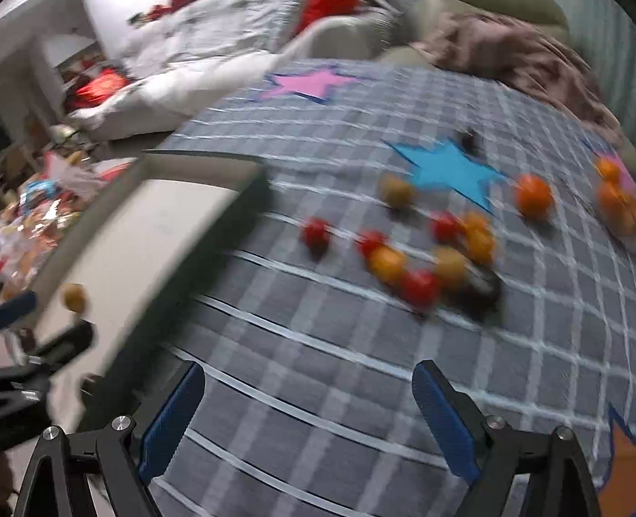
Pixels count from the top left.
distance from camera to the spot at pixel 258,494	10.9 centimeters
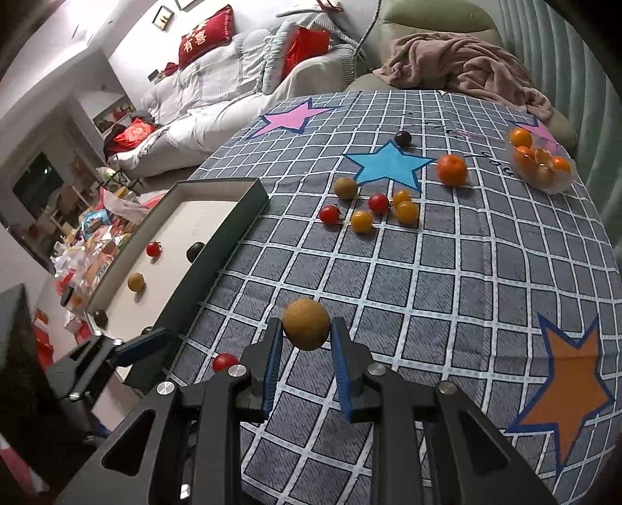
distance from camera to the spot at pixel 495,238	17.6 centimeters
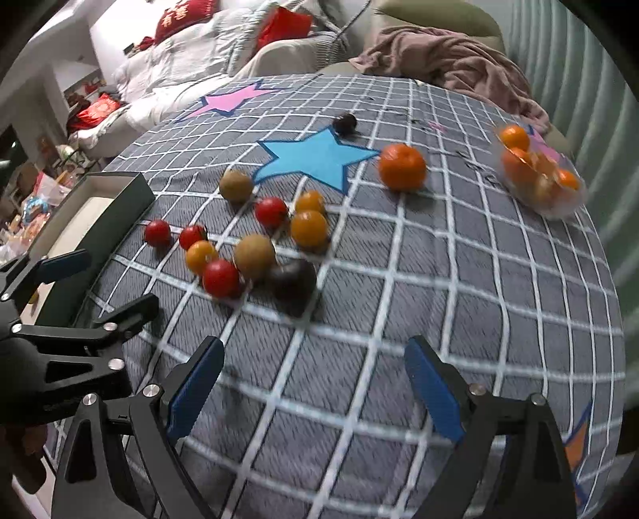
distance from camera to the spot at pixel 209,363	9.2 centimeters
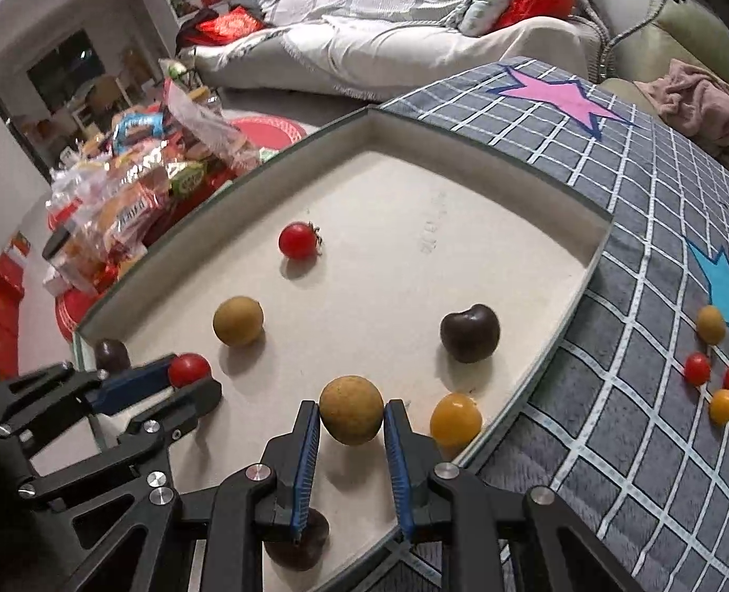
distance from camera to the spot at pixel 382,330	15.8 centimeters
